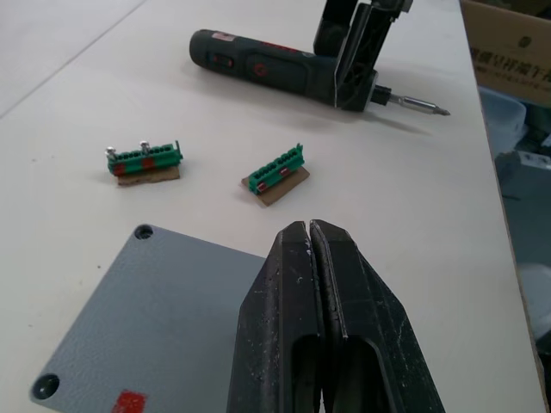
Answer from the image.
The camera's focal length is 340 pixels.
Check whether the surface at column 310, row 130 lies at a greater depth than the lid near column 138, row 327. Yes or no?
Yes
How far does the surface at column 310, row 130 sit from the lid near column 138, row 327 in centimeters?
The straight-line distance between the lid near column 138, row 327 and the surface at column 310, row 130 is 21.0 centimeters.
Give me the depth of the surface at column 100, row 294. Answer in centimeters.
The surface at column 100, row 294 has a depth from the camera of 12.6 centimeters.
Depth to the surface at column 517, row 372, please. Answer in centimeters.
The surface at column 517, row 372 has a depth from the camera of 17.6 centimeters.
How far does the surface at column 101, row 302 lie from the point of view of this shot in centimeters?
The camera is separated from the surface at column 101, row 302 by 12.4 centimeters.
